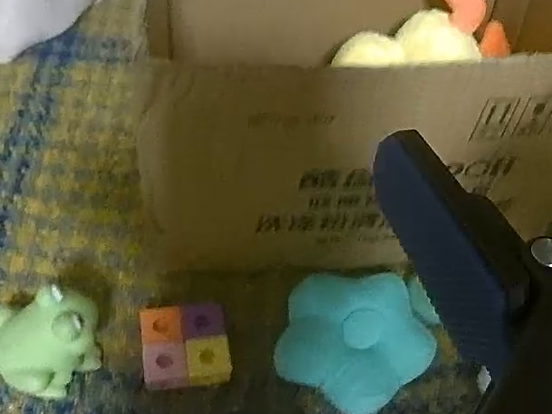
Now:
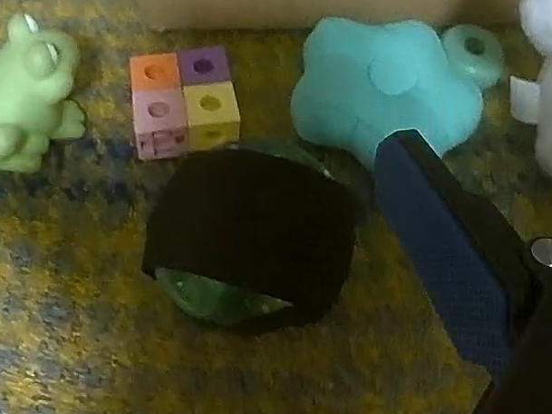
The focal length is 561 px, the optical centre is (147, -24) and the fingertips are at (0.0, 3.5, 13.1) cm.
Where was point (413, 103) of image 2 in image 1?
[376, 356]
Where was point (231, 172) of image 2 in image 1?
out of view
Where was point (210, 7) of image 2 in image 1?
[210, 259]
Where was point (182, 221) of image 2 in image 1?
out of view
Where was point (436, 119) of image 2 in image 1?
[394, 367]
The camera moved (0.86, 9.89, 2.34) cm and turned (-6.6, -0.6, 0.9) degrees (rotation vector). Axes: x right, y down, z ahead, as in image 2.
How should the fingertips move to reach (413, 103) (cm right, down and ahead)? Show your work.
In image 1: (376, 356)
Lens distortion: too large to triangulate
Depth ≈ 19.0 cm
Right of the camera ≈ 10.0 cm
Down from the camera ≈ 4.8 cm
Offset = (right, down, depth) − fingertips = (10.0, 4.8, 19.0) − (0.0, 3.5, 13.1) = (10.0, 1.3, 5.9) cm
If I closed now, would that point be between the fingertips? no
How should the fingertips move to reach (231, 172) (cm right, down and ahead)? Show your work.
In image 1: out of view, so can't triangulate
Depth ≈ 14.0 cm
Right of the camera ≈ 2.2 cm
Down from the camera ≈ 5.2 cm
Offset = (right, down, depth) − fingertips = (2.2, 5.2, 14.0) − (0.0, 3.5, 13.1) = (2.2, 1.7, 0.9) cm
If I closed now, would that point be between the fingertips? no
